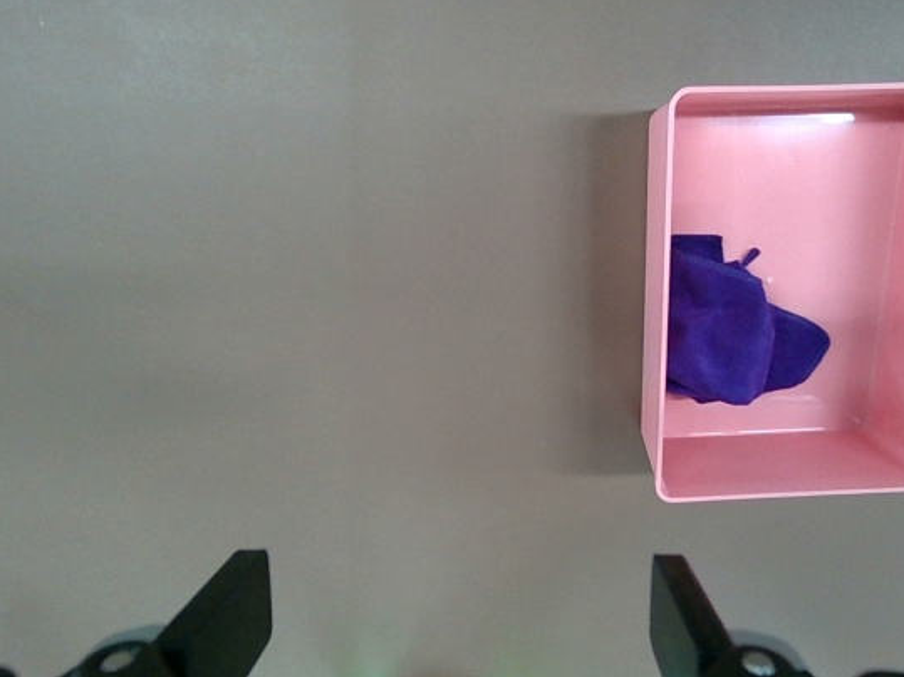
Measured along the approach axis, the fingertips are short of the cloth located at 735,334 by 39.1 cm.
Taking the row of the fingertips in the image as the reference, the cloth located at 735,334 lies above it.
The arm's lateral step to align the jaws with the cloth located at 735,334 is 20.6 cm right.
